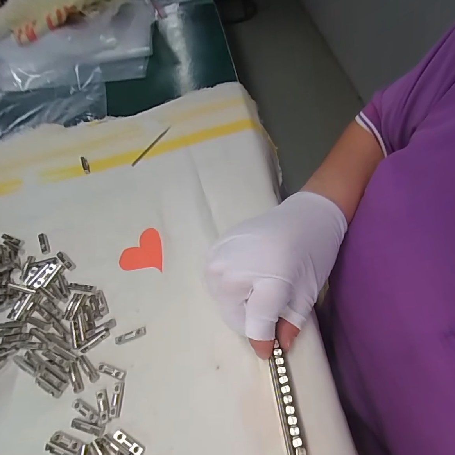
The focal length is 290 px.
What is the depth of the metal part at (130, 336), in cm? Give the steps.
Endpoints: (115, 342), (146, 330)
Physical span ≈ 2.7 cm
Span in the image = √((146 - 115)² + (342 - 330)²) = 33 px
Depth = focal length · physical span / span in the image = 290 · 2.7 / 33 = 23.7 cm
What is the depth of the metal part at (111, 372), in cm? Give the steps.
Endpoints: (97, 365), (125, 377)
Physical span ≈ 2.2 cm
Span in the image = √((125 - 97)² + (377 - 365)²) = 30 px
Depth = focal length · physical span / span in the image = 290 · 2.2 / 30 = 21.3 cm
